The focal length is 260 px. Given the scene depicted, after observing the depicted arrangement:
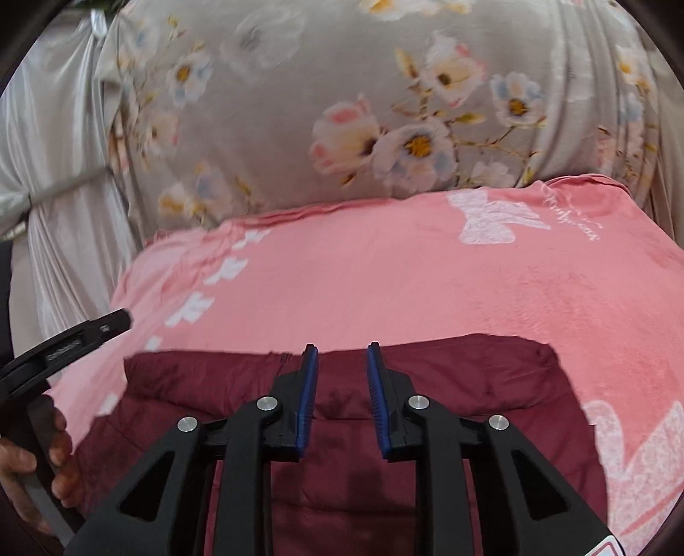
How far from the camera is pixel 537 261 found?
0.327m

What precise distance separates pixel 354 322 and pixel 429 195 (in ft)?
1.509

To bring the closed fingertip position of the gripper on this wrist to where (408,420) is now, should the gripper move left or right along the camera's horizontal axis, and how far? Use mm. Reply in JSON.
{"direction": "right", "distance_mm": 18}

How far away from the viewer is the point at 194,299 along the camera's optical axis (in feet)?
1.654

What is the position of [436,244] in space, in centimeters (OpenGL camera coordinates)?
(16.4, 7.6, -44.6)

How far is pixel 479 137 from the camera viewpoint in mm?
524

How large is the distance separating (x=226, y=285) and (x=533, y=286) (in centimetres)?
55.8

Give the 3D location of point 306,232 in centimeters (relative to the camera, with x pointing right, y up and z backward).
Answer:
(-8.9, 13.0, -62.5)

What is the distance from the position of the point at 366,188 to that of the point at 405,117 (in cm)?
21.1

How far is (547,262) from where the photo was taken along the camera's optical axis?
318mm

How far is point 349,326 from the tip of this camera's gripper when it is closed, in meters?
0.201

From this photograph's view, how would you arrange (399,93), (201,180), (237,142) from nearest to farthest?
(399,93) → (237,142) → (201,180)

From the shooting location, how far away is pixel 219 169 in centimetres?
62.9

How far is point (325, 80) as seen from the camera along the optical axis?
1.471ft

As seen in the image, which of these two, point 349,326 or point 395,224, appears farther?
point 395,224

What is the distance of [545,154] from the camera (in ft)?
1.582

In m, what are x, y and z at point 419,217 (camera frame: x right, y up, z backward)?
(0.165, 0.151, -0.546)

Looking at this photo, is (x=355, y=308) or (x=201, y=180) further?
(x=201, y=180)

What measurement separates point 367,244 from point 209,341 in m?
0.334

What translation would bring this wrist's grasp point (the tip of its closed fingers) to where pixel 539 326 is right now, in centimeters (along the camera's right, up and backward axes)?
(21.8, -0.7, -10.5)

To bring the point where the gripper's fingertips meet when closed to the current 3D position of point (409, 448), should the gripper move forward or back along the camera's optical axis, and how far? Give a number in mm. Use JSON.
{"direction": "back", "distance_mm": 67}

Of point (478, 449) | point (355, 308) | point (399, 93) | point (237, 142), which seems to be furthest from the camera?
point (237, 142)

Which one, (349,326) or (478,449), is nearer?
(478,449)

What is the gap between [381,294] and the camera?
0.367 meters

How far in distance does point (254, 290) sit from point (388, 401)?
0.442 metres

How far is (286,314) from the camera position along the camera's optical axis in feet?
1.268

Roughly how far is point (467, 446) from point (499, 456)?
1.2 cm
